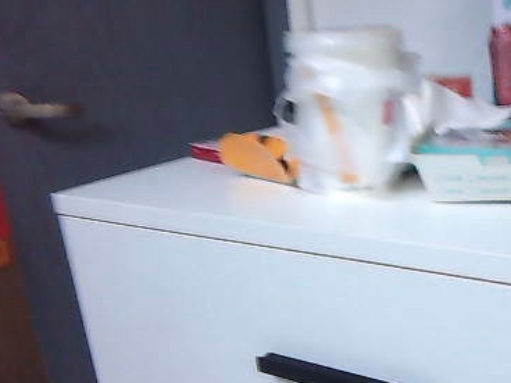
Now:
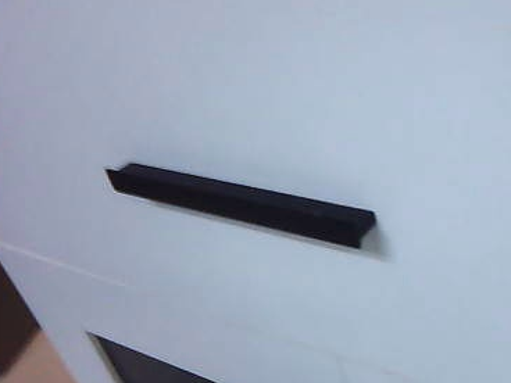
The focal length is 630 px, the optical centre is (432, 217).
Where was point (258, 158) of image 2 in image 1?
[368, 357]
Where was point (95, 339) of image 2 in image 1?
out of view
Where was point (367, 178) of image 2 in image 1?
[440, 375]
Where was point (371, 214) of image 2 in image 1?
out of view
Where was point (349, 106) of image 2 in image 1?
[436, 333]
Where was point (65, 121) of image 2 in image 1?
[228, 322]
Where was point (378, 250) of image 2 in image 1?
out of view
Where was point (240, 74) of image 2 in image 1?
[370, 309]
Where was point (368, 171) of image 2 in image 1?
[441, 371]
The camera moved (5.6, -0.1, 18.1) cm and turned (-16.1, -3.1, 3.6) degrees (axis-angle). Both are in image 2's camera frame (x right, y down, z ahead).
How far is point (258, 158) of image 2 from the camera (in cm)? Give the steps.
Match in image 1: (368, 357)
Lens distortion: small
Without the rotation = (368, 357) rotated by (16.1, 3.1, -3.6) degrees = (407, 180)
Shift in x = 407 − 258 = 149 px
Pixels from centre = 407 − 432 = -25 px
Depth = (focal length × move right − pixels from centre × move ahead) ÷ shift = (630 × 5.6 − (-25) × 18.1) ÷ 149 = (3528 − (-452.5)) ÷ 149 = 3980.5 ÷ 149 = 26.7 cm
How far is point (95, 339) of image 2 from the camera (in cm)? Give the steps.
Match in image 1: out of view, so can't triangulate
Estimated depth ≈ 48.3 cm
